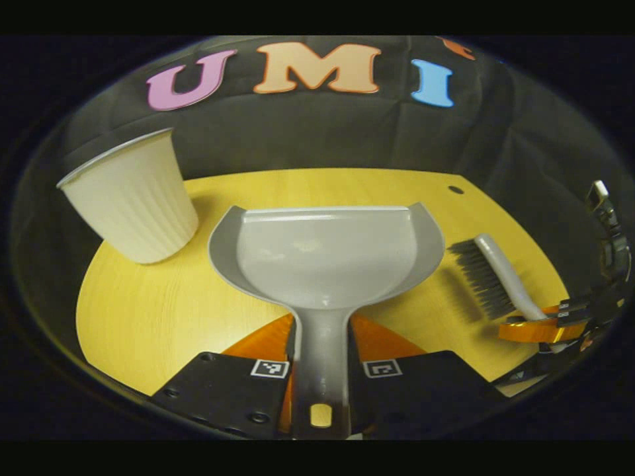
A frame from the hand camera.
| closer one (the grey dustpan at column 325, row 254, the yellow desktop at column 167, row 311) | the grey dustpan |
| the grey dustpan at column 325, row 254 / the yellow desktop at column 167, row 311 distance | 24 centimetres |
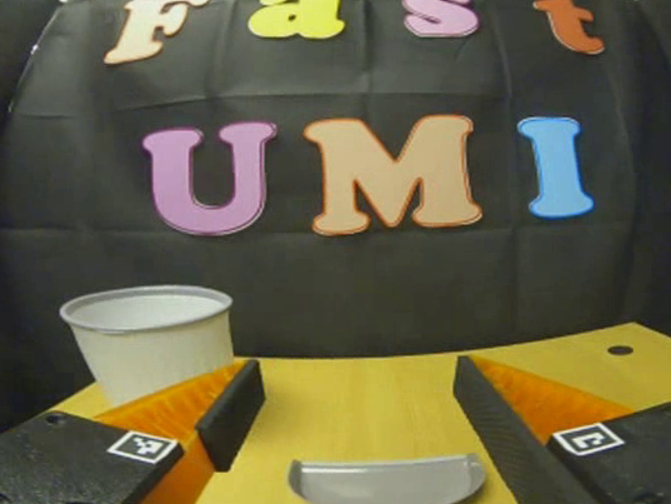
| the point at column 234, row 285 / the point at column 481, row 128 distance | 53 centimetres |
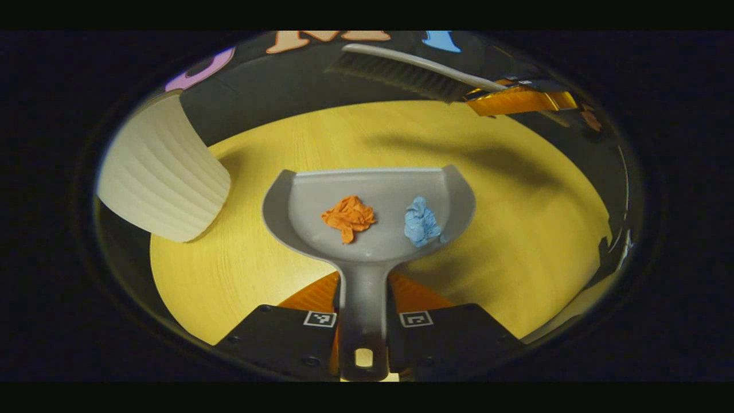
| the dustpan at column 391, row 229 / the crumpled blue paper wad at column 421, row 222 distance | 3 centimetres |
